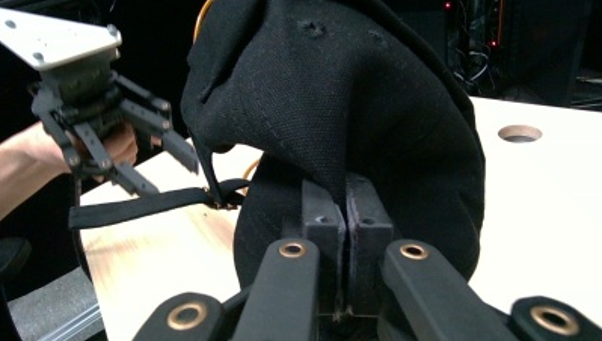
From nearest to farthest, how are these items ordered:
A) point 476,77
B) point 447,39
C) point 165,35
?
1. point 165,35
2. point 447,39
3. point 476,77

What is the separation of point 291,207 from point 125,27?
124.9 centimetres

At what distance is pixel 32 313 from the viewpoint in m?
1.27

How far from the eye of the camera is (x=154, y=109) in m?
0.30

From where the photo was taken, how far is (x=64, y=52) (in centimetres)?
24.0

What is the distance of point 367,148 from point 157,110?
24.5 centimetres

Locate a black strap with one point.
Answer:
(141,207)

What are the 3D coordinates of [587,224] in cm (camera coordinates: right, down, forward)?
(25.3, 4.7, 28.7)

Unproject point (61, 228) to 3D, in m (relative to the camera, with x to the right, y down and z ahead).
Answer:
(-0.883, 0.214, 1.193)

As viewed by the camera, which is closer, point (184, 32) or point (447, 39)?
point (184, 32)

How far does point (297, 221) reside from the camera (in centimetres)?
9.5

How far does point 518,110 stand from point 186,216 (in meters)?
0.50

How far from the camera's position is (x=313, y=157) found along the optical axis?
0.09m

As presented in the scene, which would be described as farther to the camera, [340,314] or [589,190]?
[589,190]

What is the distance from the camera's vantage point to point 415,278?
62mm

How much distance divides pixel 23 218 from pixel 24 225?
0.03 metres

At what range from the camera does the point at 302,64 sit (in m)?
0.09

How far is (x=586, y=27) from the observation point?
1097mm
